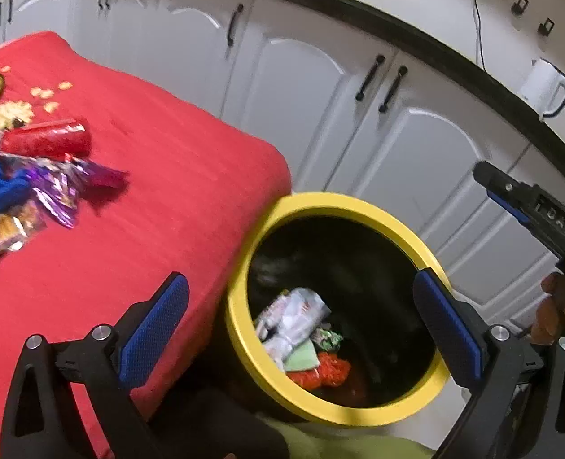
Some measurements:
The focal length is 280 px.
1. Which is the more distant of the spot at pixel (x=167, y=288) and the spot at pixel (x=339, y=297)? Reply in plain English.
That's the spot at pixel (x=339, y=297).
2. What distance separates the spot at pixel (x=411, y=388) from the spot at pixel (x=378, y=338)? Reply in plain English.
Looks like 17.2 cm.
3. How far away does the spot at pixel (x=411, y=388) sit from the point where this was shot? Reply in plain English.
Depth: 22.5 cm.
4. What's the depth to the spot at pixel (x=204, y=344)? Reply in plain English.
Around 20.0 cm.
5. Which one is closer to the lens, the spot at pixel (x=193, y=189) or the spot at pixel (x=378, y=338), in this image? Reply in plain English.
Should be the spot at pixel (x=193, y=189).
